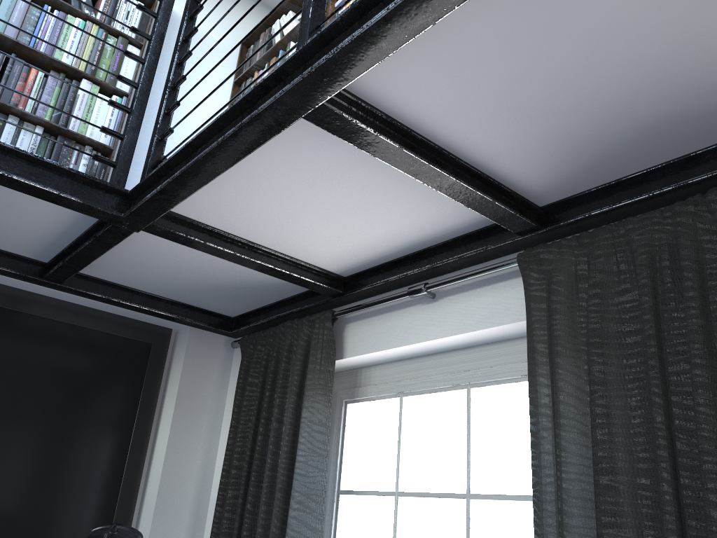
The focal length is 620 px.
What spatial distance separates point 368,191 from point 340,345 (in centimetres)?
86

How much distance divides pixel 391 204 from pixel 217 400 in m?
1.61

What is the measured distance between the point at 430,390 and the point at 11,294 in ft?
5.86

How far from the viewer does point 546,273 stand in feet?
5.53

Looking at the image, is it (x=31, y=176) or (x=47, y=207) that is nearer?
(x=31, y=176)

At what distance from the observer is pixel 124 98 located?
2745mm

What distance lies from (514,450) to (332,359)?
2.52 feet

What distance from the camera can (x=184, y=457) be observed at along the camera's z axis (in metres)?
2.78

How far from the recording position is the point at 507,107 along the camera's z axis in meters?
1.39

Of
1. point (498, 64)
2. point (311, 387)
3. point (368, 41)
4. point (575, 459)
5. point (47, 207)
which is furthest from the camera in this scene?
point (311, 387)

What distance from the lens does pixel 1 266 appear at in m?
2.46

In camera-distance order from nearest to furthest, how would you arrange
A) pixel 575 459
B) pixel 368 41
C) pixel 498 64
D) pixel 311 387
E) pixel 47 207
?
pixel 368 41 → pixel 498 64 → pixel 575 459 → pixel 47 207 → pixel 311 387

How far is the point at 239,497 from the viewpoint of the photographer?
7.88 feet

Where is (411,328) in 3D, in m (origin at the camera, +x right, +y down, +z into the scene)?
(0.18, 0.29, 2.16)

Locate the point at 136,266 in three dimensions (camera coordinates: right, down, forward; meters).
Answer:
(-0.90, 0.09, 2.50)

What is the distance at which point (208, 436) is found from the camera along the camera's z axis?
288cm

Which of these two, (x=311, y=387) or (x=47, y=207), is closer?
(x=47, y=207)

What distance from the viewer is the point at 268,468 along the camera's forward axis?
231 centimetres

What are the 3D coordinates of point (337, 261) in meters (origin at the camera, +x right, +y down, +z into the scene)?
(-0.08, 0.06, 2.28)

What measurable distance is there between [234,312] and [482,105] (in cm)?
191

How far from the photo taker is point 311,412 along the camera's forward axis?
226 cm

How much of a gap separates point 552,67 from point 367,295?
1.30 metres

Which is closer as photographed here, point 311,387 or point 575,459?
point 575,459
